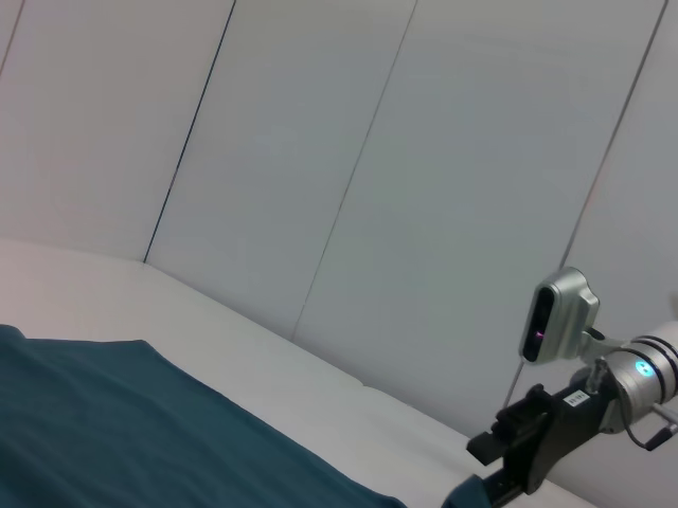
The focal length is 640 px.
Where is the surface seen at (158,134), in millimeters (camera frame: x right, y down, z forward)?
(-321, -230, 1199)

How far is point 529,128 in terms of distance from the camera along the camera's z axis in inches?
37.69

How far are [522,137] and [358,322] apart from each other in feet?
1.270

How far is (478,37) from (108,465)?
0.825 m

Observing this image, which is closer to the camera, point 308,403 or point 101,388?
point 101,388

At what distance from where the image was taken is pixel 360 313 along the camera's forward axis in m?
1.067

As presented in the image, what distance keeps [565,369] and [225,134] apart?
2.393 feet

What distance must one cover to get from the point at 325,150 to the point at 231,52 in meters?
0.288

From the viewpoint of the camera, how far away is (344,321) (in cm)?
108.0

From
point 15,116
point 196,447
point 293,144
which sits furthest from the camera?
point 293,144

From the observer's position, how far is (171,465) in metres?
0.500

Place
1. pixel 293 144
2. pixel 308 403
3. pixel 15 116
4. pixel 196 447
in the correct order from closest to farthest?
1. pixel 196 447
2. pixel 308 403
3. pixel 15 116
4. pixel 293 144

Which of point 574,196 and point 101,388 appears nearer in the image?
point 101,388

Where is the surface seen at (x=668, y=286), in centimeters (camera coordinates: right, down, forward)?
(43.8, 3.6, 84.9)

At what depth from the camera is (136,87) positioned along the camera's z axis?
112.1 cm

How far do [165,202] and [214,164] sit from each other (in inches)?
5.28

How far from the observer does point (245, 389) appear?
0.760 m

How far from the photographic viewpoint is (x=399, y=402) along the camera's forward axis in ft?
3.227

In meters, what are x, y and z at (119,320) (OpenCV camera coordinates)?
(-0.276, 0.080, 0.842)

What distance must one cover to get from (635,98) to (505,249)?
0.876 ft

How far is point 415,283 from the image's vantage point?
102.4 cm

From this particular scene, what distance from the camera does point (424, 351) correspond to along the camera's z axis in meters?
1.003

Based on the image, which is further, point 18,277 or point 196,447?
point 18,277
